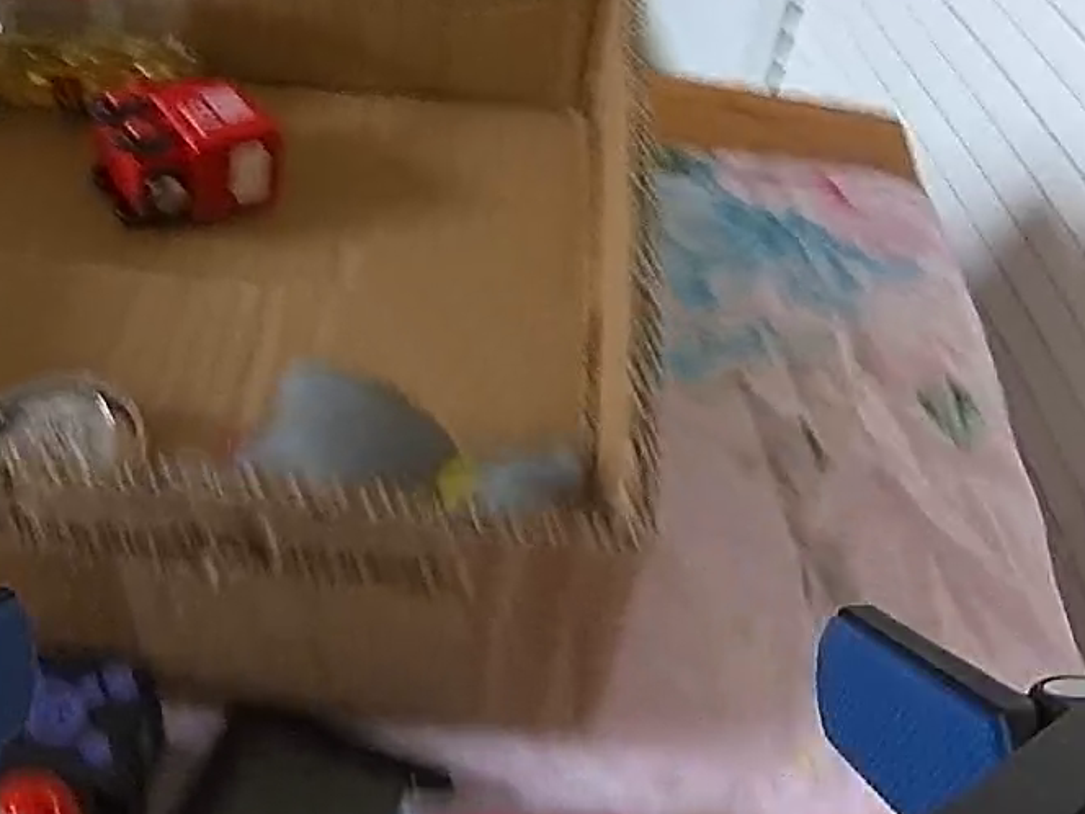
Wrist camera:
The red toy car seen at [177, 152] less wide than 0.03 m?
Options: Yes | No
No
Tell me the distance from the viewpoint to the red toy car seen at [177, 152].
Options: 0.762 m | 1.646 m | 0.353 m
0.353 m
